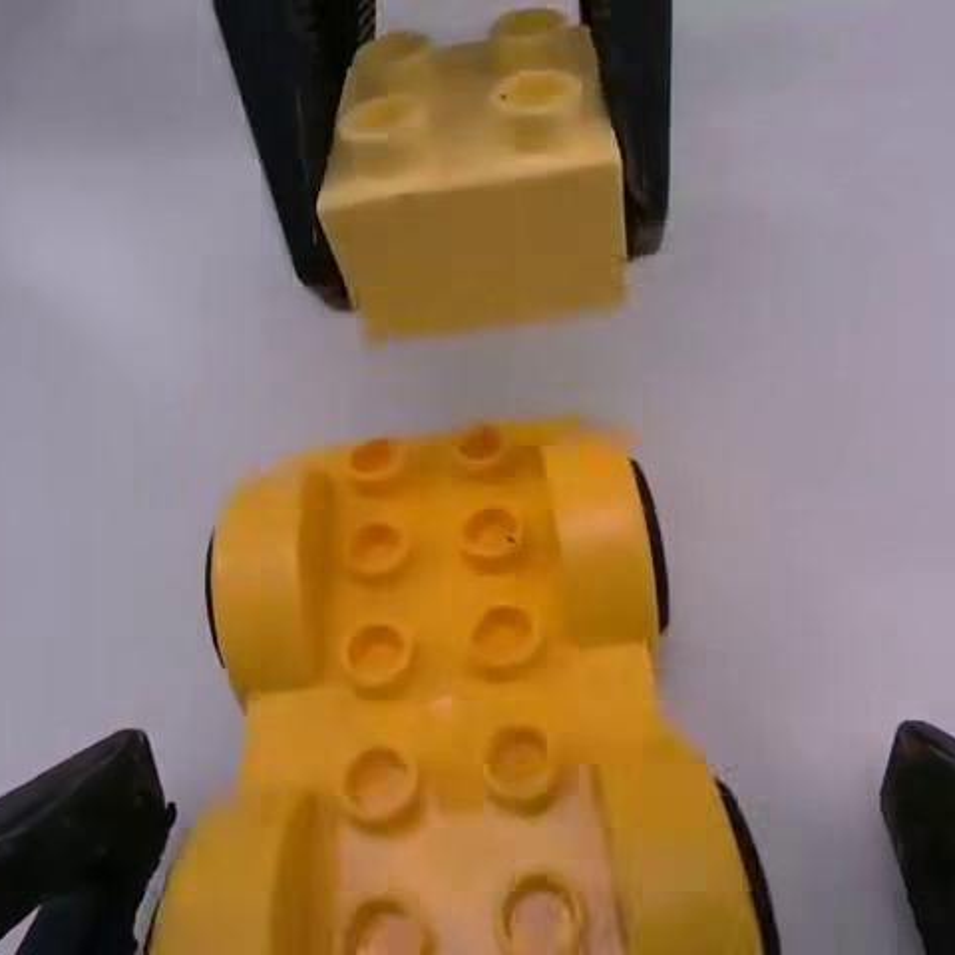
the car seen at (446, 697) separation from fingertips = 13 mm
